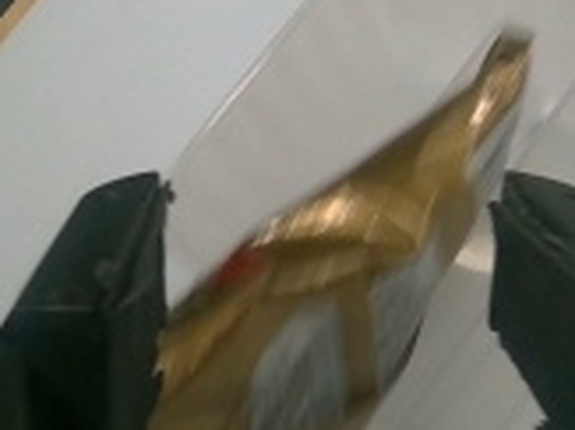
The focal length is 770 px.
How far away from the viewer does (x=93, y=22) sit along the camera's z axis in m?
0.38

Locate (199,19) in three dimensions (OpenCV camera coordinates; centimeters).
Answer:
(-4.2, -9.2, 35.7)

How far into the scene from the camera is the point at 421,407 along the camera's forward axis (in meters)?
0.25

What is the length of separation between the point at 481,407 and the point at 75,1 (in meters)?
0.28

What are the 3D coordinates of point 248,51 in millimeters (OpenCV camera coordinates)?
(-17, -73, 339)

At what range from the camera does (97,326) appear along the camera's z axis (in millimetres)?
71

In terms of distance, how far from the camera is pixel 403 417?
255 mm

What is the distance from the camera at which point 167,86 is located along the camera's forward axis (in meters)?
0.35

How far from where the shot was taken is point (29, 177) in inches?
13.97

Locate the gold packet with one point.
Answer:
(315, 350)

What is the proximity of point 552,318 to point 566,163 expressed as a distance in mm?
200

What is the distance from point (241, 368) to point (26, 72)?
0.31 meters

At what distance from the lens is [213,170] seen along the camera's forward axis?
0.30m

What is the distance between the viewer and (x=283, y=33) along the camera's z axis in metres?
0.33
